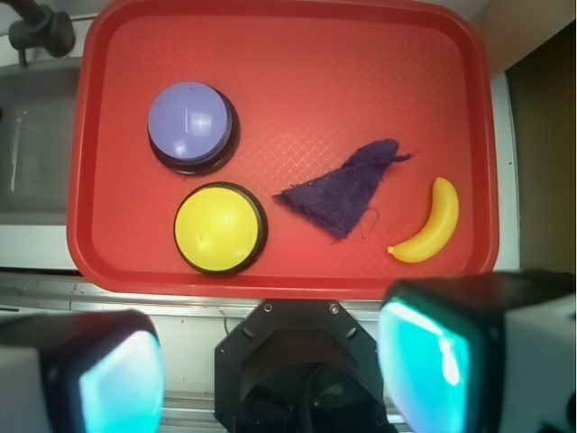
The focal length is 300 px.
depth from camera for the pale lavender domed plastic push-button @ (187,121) Around 25.1 cm
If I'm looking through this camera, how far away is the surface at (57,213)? Around 28.9 cm
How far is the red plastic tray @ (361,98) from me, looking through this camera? Around 29.2 cm
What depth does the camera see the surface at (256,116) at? Around 28.9 cm
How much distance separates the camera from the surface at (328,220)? Around 27.8 cm
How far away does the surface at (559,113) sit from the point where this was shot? Around 23.8 cm
